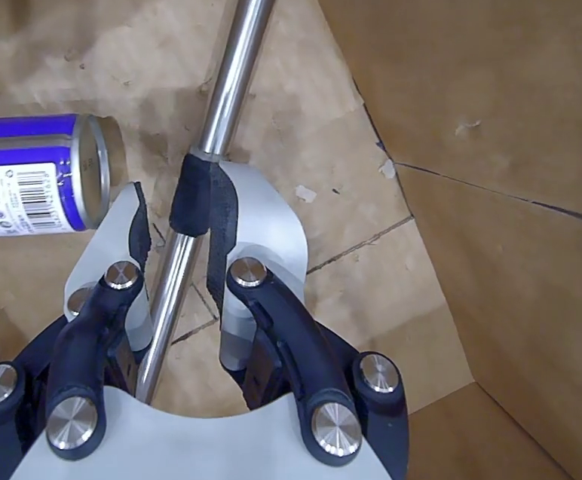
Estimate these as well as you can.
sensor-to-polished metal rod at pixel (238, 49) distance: 0.133 m.
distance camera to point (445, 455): 0.214 m.
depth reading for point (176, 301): 0.166 m.
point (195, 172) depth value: 0.141 m.
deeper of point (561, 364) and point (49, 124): Point (561, 364).
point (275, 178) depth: 0.170 m.
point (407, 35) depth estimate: 0.110 m.
